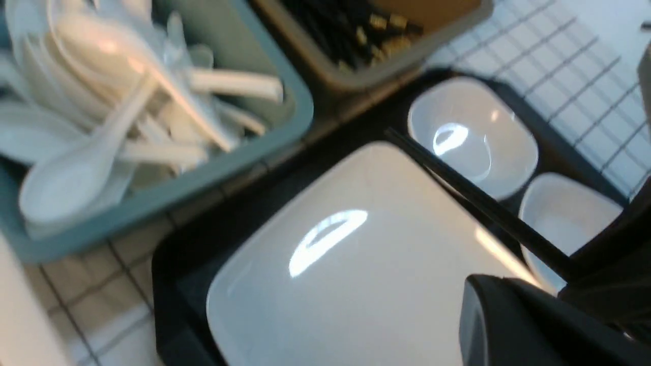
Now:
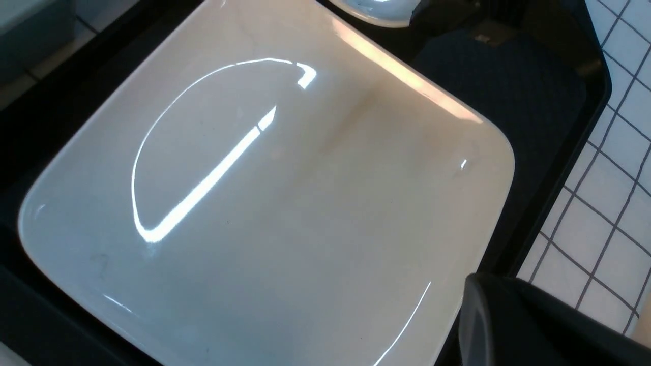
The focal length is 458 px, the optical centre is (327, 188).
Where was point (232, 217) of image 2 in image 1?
[340, 319]
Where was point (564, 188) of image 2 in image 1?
hidden
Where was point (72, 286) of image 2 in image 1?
[227, 346]
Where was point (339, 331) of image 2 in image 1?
out of view
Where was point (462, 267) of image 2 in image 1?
out of view
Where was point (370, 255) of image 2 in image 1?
out of view
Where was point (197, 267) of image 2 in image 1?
[310, 352]
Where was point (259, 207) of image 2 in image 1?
[360, 315]
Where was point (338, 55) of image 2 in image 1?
[431, 211]
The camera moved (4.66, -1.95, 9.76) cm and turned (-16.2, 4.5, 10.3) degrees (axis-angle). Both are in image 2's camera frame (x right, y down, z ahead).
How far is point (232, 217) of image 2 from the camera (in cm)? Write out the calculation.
Same point in image 1: (340, 319)
Lens distortion: small
With the camera's turn undone = (340, 319) rotated by (16.2, -4.5, -10.3) degrees = (315, 186)
Disparity in x = 315 − 232 = 83 px
Pixels from centre = 315 − 327 = -12 px
Depth = (focal length × move right − pixels from centre × move ahead) / disparity = (458 × 4.66 − (-12) × 9.76) / 83 = (2134.28 − (-117.12)) / 83 = 2251.4 / 83 = 27.1 cm
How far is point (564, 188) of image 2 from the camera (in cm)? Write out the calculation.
Same point in image 1: hidden, so can't triangulate
Depth ≈ 34.6 cm
